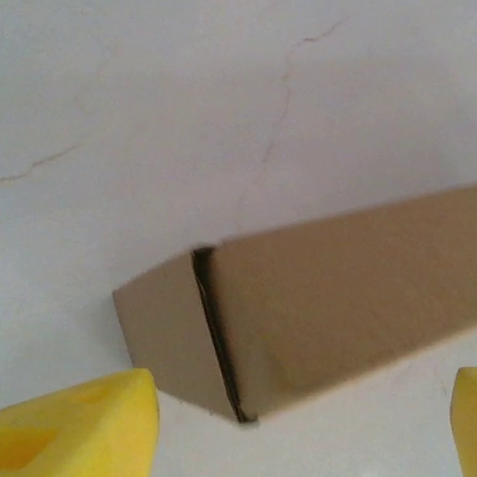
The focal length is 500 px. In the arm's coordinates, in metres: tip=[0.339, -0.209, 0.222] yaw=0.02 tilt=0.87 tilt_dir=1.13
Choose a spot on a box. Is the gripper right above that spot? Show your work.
Box: at (423, 272)
Spot straight below the gripper: (232, 387)
Offset right in the picture: about 0.057 m
Offset up in the picture: about 0.031 m
Picture right, in the arm's axes = (cos(yaw), sin(yaw)) = (cos(0.02), sin(0.02)) = (1.000, 0.020)
Picture up, in the arm's axes = (-sin(yaw), cos(yaw)) = (-0.020, 1.000)
Move = offset right * picture right + offset up * picture up = 0.057 * (1.000, 0.020) + 0.031 * (-0.020, 1.000) = (0.056, 0.032) m
Target = tip + move = (0.339, -0.209) + (0.056, 0.032) = (0.395, -0.177) m
Length of the move = sqrt(0.056^2 + 0.032^2) = 0.064 m
Lined up (within 0.02 m)? 0.064 >= 0.02, so no
